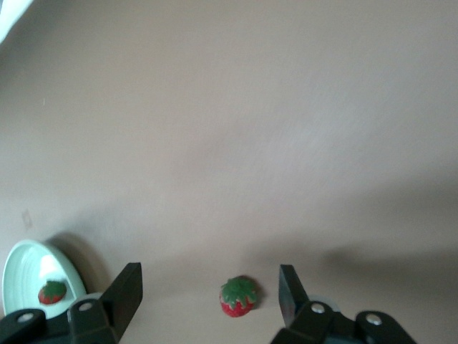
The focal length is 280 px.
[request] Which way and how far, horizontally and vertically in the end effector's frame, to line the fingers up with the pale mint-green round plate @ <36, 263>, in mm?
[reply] left: 277; down: 102
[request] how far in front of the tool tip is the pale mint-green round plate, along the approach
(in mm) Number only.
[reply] 237
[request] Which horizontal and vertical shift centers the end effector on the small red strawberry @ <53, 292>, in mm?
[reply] left: 226; down: 123
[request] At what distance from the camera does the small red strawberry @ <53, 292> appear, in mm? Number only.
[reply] 368
